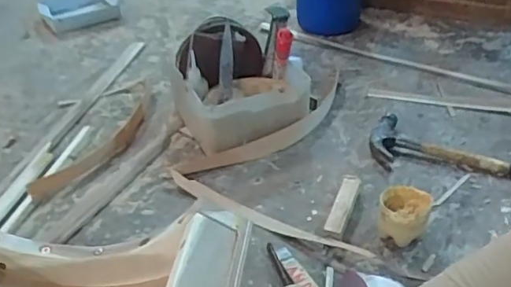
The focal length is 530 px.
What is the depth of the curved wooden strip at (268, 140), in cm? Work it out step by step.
Opposite edges: (176, 171), (339, 74)
Actual size ≈ 26.5 cm
Size in pixels = √((339 - 176)² + (171 - 74)²) = 190 px
Depth = focal length × actual size / size in pixels = 530 × 26.5 / 190 = 73.9 cm
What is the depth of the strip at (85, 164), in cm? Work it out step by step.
Opposite edges: (28, 194), (150, 105)
Actual size ≈ 19.8 cm
Size in pixels = √((150 - 28)² + (194 - 105)²) = 151 px
Depth = focal length × actual size / size in pixels = 530 × 19.8 / 151 = 69.5 cm
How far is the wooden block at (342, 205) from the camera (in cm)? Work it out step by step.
Opposite edges: (355, 176), (332, 233)
Actual size ≈ 7.3 cm
Size in pixels = √((355 - 332)² + (233 - 176)²) = 61 px
Depth = focal length × actual size / size in pixels = 530 × 7.3 / 61 = 63.4 cm
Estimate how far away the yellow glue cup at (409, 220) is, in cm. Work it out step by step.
Opposite edges: (404, 185), (404, 247)
Actual size ≈ 6.9 cm
Size in pixels = 247 - 185 = 62 px
Depth = focal length × actual size / size in pixels = 530 × 6.9 / 62 = 59.0 cm
